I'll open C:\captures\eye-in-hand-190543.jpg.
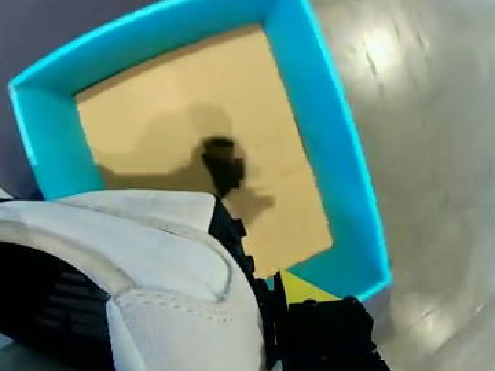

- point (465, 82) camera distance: 138.3 cm
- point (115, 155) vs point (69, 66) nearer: point (69, 66)
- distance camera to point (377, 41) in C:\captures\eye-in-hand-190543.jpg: 122.6 cm
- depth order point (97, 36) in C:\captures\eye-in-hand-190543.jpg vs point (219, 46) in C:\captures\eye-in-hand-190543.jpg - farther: point (219, 46) in C:\captures\eye-in-hand-190543.jpg
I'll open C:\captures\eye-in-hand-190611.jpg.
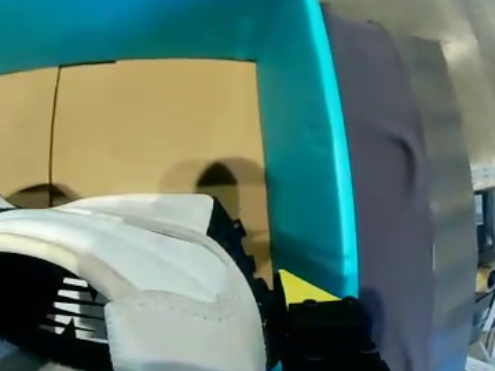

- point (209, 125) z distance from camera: 26.4 cm
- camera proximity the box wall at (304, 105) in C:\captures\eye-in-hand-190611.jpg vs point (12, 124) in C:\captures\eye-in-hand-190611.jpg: the box wall at (304, 105) in C:\captures\eye-in-hand-190611.jpg
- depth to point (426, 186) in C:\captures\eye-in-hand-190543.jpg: 145.5 cm
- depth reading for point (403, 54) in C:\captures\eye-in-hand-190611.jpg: 33.4 cm
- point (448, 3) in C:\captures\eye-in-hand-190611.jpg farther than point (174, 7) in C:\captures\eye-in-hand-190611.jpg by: 136.1 cm
